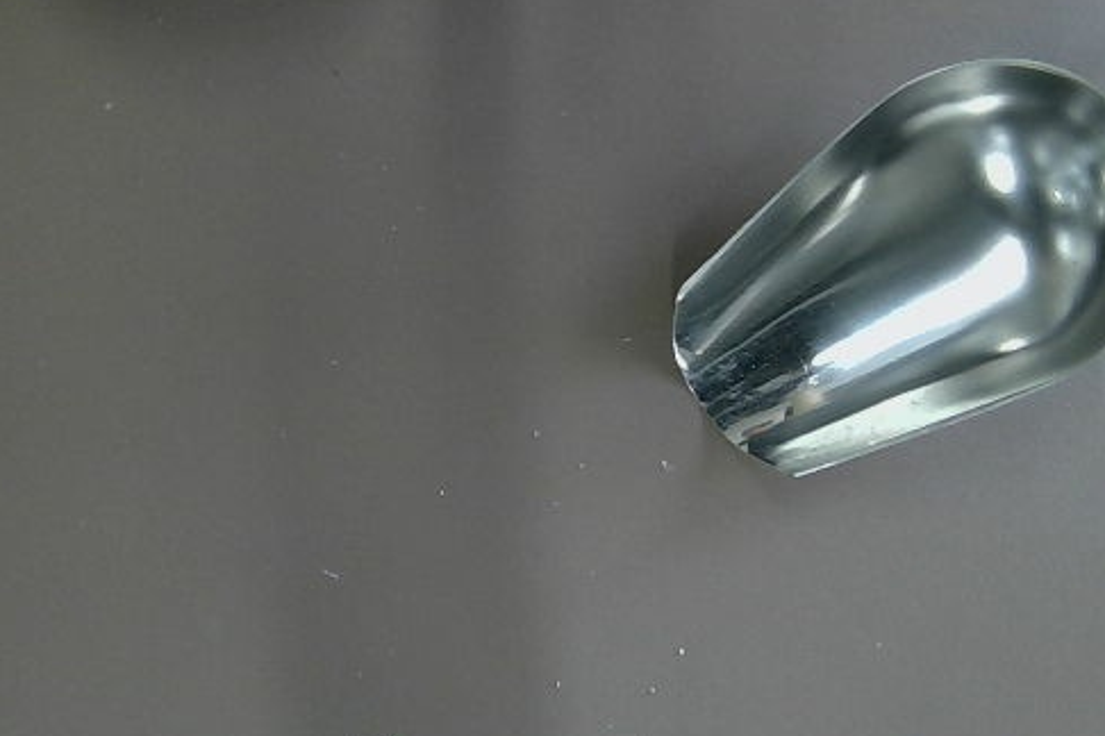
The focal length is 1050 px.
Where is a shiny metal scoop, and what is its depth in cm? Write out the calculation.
Position in the image: (928, 257)
Edge pixels: (959, 64), (1074, 367)
Apparent size = √((1074 - 959)² + (367 - 64)²) = 324 px
Physical size ≈ 9.6 cm
Distance from the camera = focal length × physical size / apparent size = 1050 × 9.6 / 324 = 31.1 cm
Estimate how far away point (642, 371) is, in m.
0.348
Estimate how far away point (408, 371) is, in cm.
35.1
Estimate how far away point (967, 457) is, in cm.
34.4
